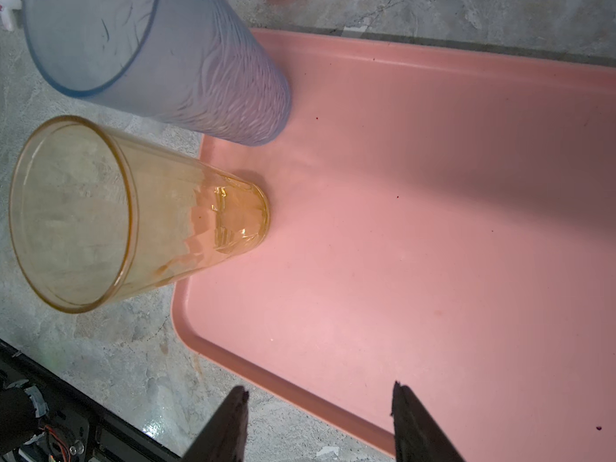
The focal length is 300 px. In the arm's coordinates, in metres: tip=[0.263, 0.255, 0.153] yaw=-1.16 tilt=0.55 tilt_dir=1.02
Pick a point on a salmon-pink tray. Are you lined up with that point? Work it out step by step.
Salmon-pink tray: pixel (493, 257)
Spot straight below the gripper: (376, 298)
Offset right in the picture ~ 0.078 m
Offset up in the picture ~ 0.032 m
Picture right, in the arm's axes = (cos(yaw), sin(yaw)) = (cos(-1.16), sin(-1.16)) = (0.399, -0.917)
Picture up, in the arm's axes = (-sin(yaw), cos(yaw)) = (0.917, 0.399)
Move = offset right * picture right + offset up * picture up = 0.078 * (0.399, -0.917) + 0.032 * (0.917, 0.399) = (0.060, -0.059) m
New position = tip + move = (0.263, 0.255) + (0.060, -0.059) = (0.323, 0.196) m
Distance to move = sqrt(0.060**2 + (-0.059)**2) = 0.084 m
Lined up (within 0.02 m)? 0.084 >= 0.02, so no
